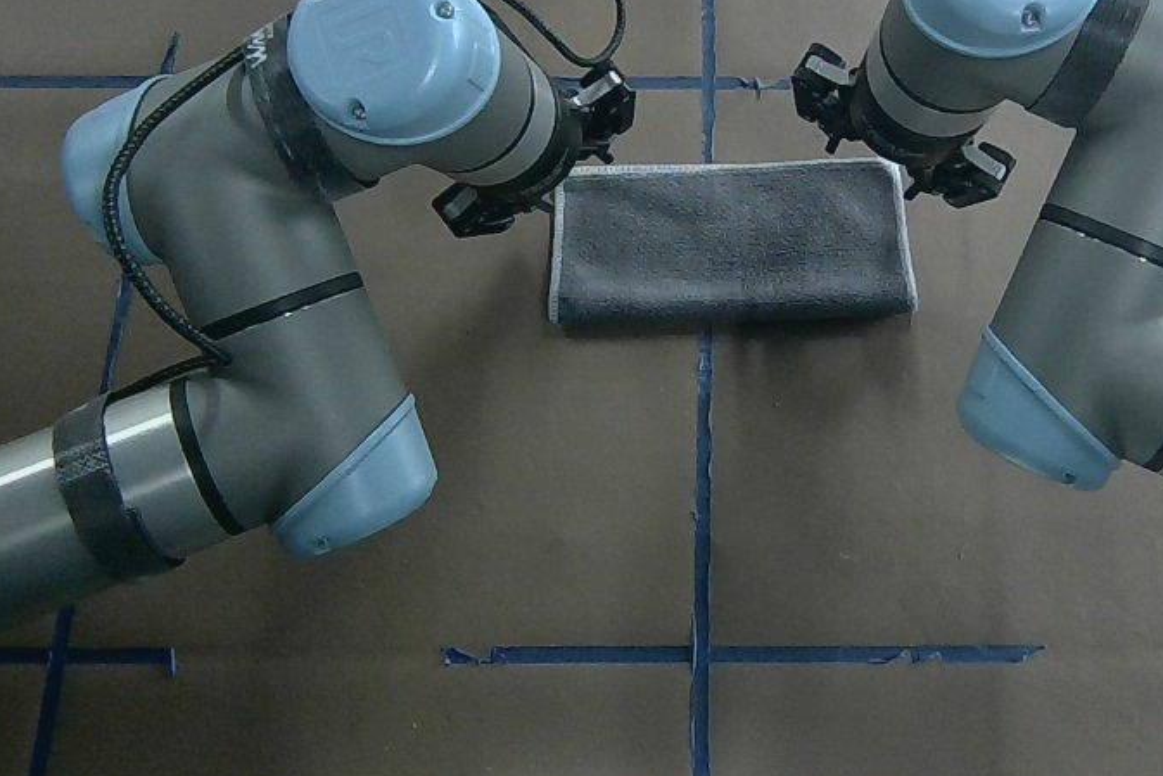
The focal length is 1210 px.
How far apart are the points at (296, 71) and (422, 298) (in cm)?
36.4
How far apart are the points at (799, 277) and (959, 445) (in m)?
0.15
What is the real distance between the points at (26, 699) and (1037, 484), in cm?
64.6
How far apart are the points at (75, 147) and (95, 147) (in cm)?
1.1
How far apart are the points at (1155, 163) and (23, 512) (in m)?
0.48
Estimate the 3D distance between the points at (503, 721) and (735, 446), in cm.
22.0
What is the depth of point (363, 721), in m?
0.74
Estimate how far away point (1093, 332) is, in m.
0.51
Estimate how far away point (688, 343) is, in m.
0.83
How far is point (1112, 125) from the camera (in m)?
0.52
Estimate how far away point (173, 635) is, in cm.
75.9
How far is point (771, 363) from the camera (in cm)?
82.4
